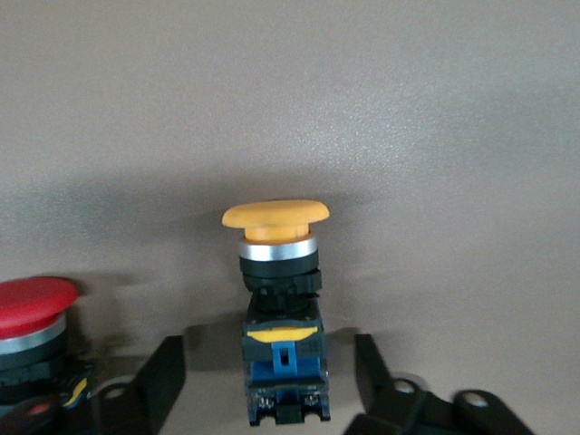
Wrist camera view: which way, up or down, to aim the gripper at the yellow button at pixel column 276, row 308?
up

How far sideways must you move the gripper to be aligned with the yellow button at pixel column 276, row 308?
right: 5 millimeters

